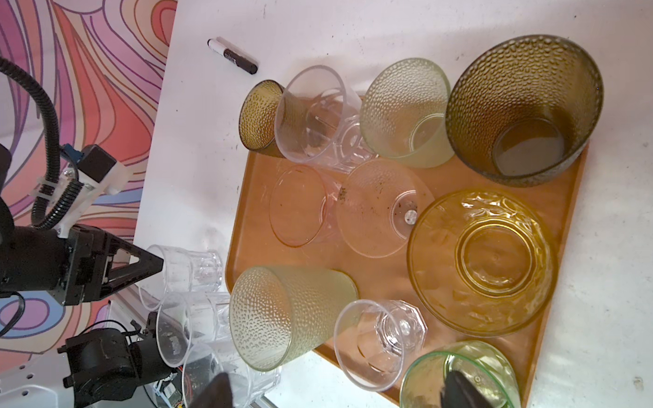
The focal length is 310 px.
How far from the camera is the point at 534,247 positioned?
0.782ft

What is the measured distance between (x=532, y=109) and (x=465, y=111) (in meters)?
0.071

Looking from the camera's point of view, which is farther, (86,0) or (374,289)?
(86,0)

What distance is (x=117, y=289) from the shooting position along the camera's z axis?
34.6 cm

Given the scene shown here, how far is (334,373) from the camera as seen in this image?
344mm

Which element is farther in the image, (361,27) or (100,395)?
(100,395)

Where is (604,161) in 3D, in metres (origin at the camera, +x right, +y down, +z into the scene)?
(0.202, -0.029, 0.225)

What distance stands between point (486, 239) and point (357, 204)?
112 millimetres

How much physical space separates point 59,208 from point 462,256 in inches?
15.02

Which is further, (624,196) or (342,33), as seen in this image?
(342,33)

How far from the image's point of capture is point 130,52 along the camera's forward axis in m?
0.680

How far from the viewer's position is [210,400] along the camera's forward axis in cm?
8.1

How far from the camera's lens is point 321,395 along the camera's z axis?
1.149 feet

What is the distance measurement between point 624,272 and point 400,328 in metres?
0.166

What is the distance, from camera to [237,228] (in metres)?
0.461

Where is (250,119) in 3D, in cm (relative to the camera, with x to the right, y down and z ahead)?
(-8.5, -8.9, 35.8)

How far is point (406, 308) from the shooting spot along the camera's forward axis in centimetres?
29.0
